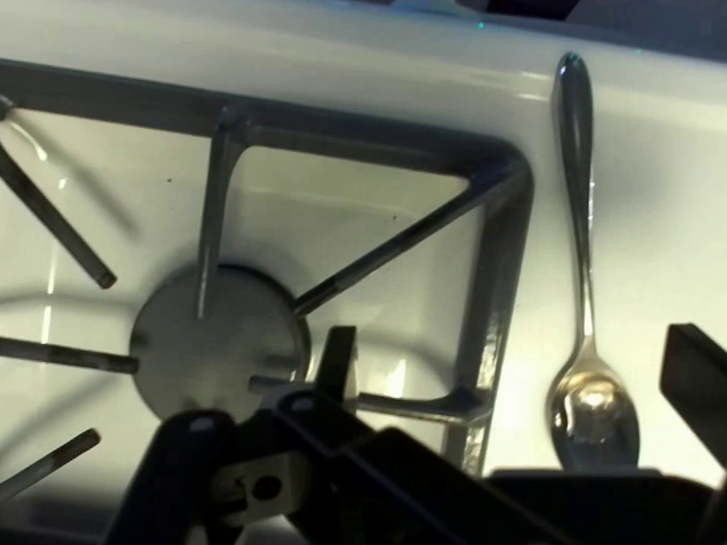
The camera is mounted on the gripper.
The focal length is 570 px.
Question: Does the camera see point x=627, y=508 from a shorter distance than point x=355, y=354? True or false?
Answer: True

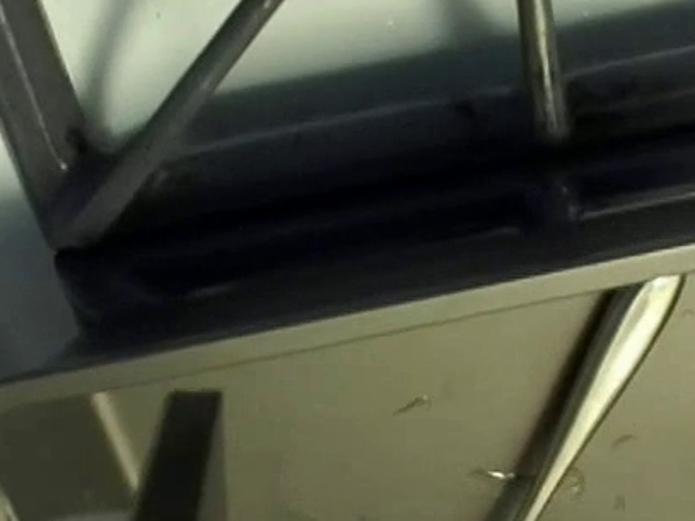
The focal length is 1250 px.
Question: Does the camera see point x=181, y=426 from a shorter distance than point x=62, y=60? True or false?
Answer: True

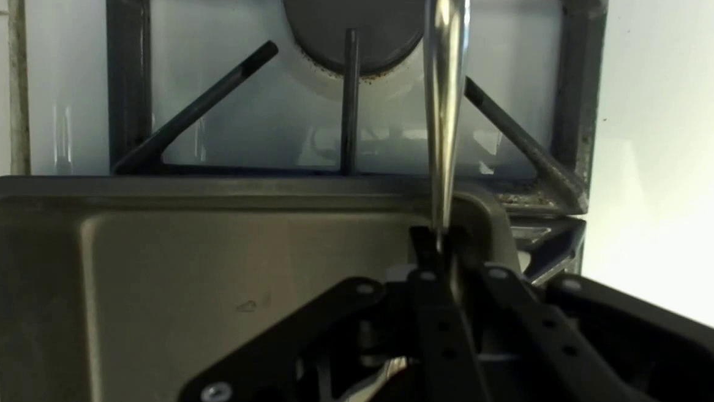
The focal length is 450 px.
Question: Does the camera see point x=138, y=197 from a shorter distance than point x=192, y=297? True or false?
Answer: True

